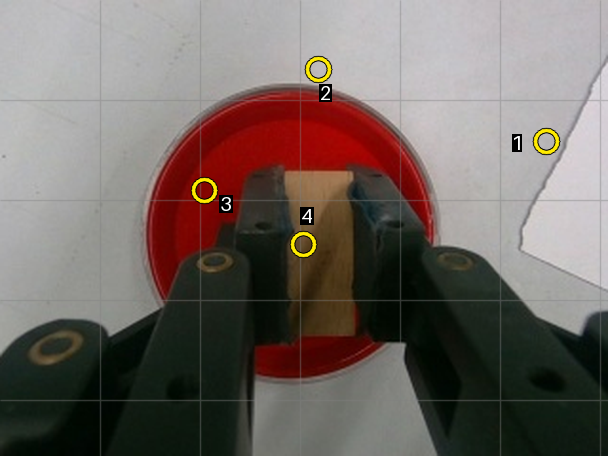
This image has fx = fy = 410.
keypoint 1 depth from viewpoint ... 4.8 inches.
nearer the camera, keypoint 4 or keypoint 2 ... Keypoint 4.
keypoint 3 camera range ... 4.3 inches.
